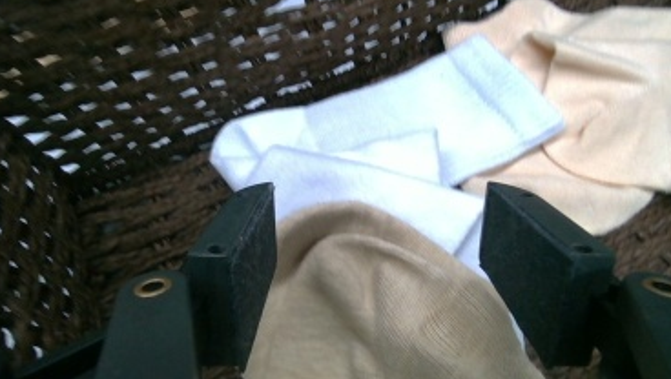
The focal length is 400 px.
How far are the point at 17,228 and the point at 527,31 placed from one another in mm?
242

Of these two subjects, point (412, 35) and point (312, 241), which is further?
point (412, 35)

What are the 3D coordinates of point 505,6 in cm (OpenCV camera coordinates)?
(9.5, -10.3, 22.0)

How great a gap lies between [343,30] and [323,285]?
0.407ft

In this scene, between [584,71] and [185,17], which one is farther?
[584,71]

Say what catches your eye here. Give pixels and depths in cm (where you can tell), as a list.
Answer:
- tan sock (380, 327): 11.2 cm
- basket floor (115, 217): 18.3 cm
- white sock (425, 126)
- peach sock (617, 88): 17.6 cm

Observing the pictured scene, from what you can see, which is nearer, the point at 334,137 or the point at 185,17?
the point at 185,17

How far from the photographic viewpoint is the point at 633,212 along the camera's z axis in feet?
0.535

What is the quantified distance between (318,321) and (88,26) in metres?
0.130

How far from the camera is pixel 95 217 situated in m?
0.183

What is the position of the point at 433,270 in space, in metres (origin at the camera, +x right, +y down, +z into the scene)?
(0.028, 0.023, 0.113)

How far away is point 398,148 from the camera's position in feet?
0.529

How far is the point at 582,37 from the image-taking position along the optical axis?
0.188 m

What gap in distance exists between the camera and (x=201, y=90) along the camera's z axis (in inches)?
7.05

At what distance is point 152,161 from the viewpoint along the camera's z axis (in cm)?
19.8

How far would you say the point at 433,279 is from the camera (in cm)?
11.2

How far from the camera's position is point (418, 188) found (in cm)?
14.6

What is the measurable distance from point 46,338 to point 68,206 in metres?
0.071
